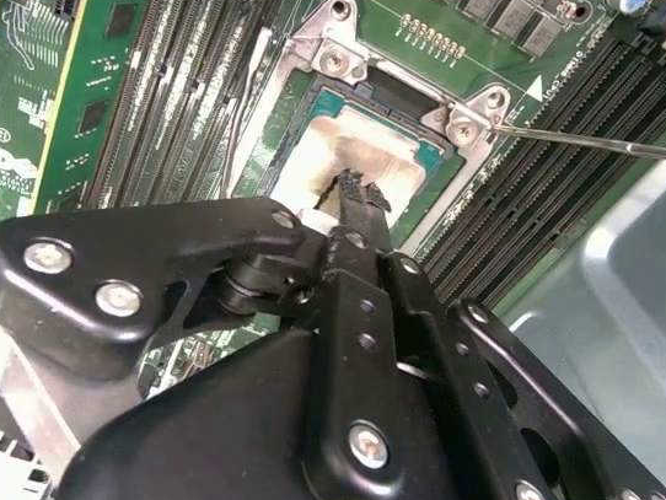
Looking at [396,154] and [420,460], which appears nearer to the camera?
[420,460]

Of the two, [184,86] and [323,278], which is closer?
[323,278]

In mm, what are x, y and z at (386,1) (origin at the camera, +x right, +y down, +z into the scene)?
(15, -71, 137)

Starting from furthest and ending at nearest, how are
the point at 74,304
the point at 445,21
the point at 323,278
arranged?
the point at 445,21
the point at 323,278
the point at 74,304

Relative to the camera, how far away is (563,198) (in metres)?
0.17

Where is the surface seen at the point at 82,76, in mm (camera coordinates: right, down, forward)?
(-64, -45, 122)

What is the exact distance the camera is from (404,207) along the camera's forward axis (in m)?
0.17

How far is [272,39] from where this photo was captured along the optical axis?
142 mm

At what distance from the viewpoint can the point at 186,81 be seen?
0.485 ft

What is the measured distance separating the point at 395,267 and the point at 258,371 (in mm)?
59

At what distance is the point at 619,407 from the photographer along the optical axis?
14.9 centimetres

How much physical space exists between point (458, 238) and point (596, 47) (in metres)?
0.07

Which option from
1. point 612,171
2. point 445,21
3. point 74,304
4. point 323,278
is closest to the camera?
point 74,304

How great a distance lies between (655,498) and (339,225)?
89 mm

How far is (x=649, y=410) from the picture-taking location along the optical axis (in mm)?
141

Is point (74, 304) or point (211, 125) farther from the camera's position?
point (211, 125)

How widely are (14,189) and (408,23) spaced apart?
5.83 inches

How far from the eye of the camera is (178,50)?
14.2cm

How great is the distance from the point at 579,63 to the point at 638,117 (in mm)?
28

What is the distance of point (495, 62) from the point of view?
0.15 meters

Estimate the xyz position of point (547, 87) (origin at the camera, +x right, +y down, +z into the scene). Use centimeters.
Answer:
(6.7, -5.1, 15.2)

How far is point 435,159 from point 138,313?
118mm

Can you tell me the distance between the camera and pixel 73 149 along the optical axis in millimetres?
138
